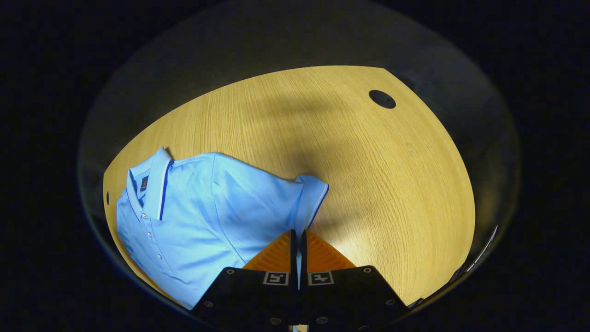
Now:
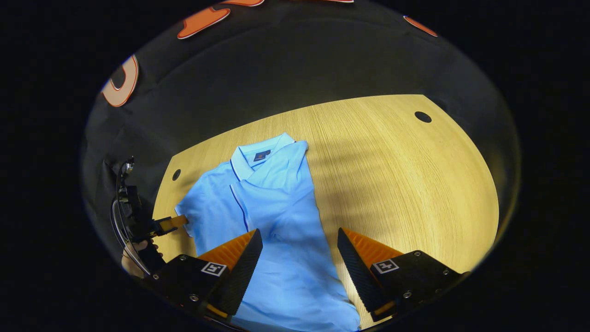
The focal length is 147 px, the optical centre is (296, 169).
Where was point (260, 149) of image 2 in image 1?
[143, 173]
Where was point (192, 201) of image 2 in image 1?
[122, 232]
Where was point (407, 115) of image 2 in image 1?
[356, 95]
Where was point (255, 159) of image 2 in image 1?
[141, 188]
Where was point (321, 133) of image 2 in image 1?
[200, 140]
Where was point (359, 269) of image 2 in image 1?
on the gripper
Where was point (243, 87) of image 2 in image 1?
out of view
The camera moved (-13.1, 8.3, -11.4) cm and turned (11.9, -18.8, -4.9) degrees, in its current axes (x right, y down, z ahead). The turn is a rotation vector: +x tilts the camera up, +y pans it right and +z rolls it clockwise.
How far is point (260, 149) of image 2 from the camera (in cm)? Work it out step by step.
Match in image 1: (143, 173)
Lens distortion: too large to triangulate
Estimated depth ≈ 35.7 cm
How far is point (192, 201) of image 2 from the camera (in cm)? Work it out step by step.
Match in image 1: (122, 232)
Lens distortion: too large to triangulate
Estimated depth ≈ 31.9 cm
